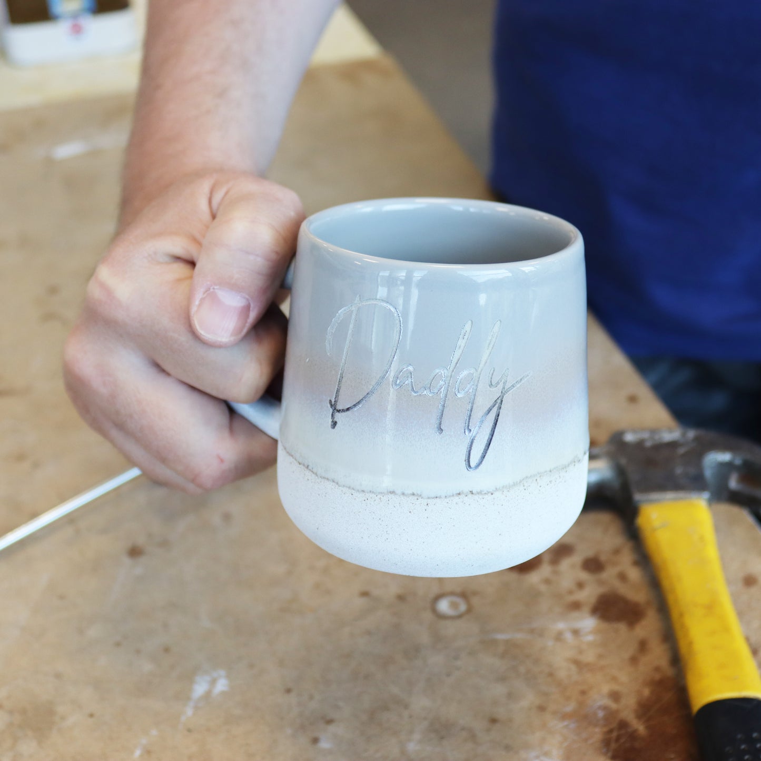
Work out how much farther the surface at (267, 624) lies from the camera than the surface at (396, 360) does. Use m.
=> Close to 0.101m.
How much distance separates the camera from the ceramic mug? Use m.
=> Estimated at 0.352m.
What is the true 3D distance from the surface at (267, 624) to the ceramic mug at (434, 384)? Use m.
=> ~0.145m
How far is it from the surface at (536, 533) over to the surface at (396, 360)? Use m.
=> Close to 0.071m.
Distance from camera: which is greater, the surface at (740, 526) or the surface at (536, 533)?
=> The surface at (740, 526) is farther.
